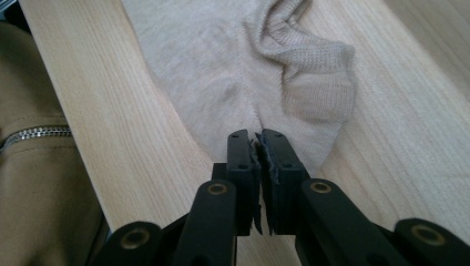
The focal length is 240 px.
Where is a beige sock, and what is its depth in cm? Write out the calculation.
Pixel: (249, 74)
Edge pixels: (161, 87), (353, 87)
Apparent size = 353 - 161 = 192 px
Actual size ≈ 9.7 cm
Depth = focal length × actual size / apparent size = 240 × 9.7 / 192 = 12.1 cm
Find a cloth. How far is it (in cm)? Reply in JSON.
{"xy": [51, 215], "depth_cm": 14.5}
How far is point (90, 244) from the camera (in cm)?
17.2
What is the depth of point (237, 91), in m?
0.120
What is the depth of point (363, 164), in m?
0.107
